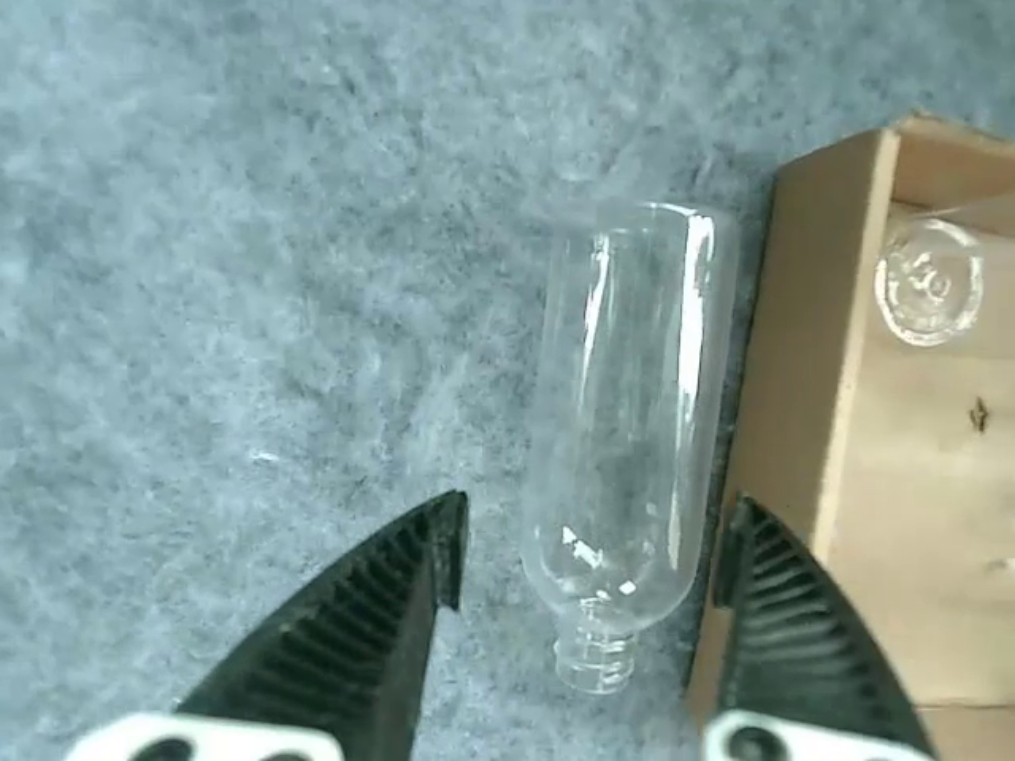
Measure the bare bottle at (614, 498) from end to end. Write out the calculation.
Actual size ≈ 13.0 cm
Opposite edges: (589, 691), (653, 203)
Apparent size = √((653 − 589)² + (691 − 203)²) = 492 px
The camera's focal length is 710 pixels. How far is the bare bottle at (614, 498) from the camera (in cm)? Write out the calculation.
Distance from the camera = focal length × actual size ÷ apparent size = 710 × 13.0 ÷ 492 = 18.8 cm
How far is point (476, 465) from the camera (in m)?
0.178
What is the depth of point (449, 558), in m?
0.116
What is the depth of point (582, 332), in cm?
18.3
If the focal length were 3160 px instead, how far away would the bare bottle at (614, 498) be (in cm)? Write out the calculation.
Distance from the camera = focal length × actual size ÷ apparent size = 3160 × 13.0 ÷ 492 = 83.5 cm
